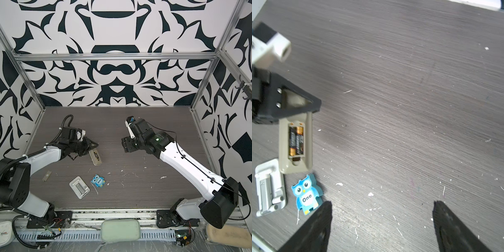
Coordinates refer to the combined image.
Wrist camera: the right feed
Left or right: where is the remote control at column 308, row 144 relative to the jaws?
left
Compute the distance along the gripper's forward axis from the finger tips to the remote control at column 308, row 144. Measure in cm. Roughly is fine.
15
